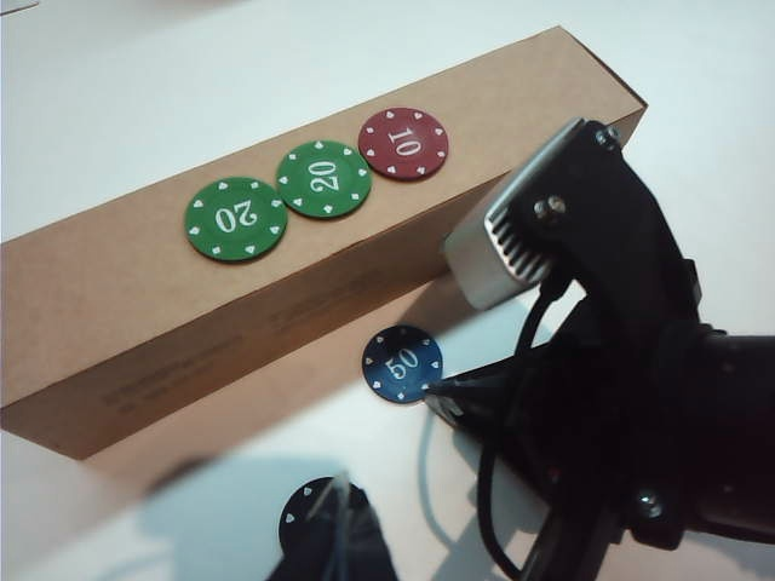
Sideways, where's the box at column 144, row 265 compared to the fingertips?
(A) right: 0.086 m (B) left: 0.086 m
B
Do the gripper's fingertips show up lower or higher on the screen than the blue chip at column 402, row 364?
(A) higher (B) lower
B
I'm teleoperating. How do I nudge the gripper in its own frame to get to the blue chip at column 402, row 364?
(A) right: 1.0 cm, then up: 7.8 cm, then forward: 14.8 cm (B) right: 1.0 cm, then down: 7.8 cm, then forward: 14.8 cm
B
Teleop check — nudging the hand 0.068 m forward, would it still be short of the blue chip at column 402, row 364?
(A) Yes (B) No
A
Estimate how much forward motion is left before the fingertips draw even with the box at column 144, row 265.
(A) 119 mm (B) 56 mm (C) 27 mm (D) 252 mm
A
